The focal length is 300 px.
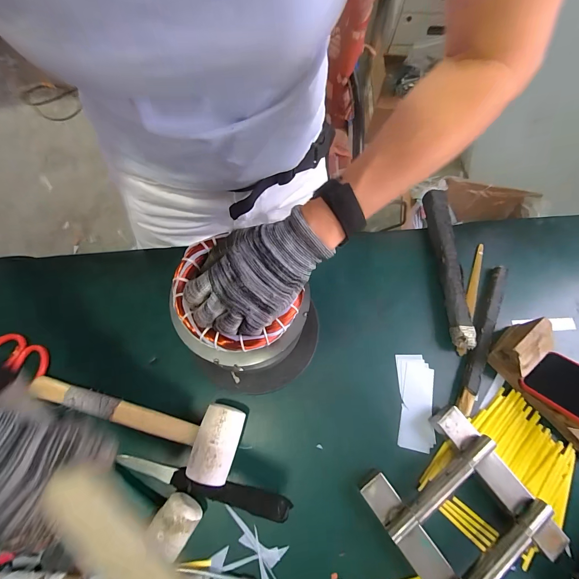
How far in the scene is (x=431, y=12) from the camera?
3.918 ft

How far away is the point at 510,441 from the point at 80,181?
5.623ft

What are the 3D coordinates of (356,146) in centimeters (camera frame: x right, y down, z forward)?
(17.6, -37.2, 76.6)

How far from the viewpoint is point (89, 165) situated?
4.397 feet

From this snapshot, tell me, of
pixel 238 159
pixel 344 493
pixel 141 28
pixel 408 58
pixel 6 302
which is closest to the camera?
pixel 141 28

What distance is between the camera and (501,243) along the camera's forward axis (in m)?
0.549

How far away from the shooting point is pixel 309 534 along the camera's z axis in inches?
15.23

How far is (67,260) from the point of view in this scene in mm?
514

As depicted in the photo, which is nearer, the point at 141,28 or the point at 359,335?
the point at 141,28

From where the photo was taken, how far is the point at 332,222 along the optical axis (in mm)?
272

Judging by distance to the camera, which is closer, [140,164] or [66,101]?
[140,164]

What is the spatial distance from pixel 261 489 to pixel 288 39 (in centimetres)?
47.9

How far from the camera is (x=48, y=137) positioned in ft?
4.722

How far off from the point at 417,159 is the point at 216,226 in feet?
1.151

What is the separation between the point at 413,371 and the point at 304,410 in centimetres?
18.2

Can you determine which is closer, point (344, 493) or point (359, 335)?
point (344, 493)

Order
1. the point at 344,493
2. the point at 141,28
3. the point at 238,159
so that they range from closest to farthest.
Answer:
the point at 141,28, the point at 238,159, the point at 344,493

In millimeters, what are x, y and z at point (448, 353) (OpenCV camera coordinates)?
(256, 104, 475)

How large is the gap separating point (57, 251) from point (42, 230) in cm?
11.9

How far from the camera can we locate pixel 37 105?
4.857 feet

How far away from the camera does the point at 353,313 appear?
0.491 meters

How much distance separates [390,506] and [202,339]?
1.070ft

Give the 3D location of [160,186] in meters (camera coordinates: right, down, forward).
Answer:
(-0.174, -0.139, 0.397)
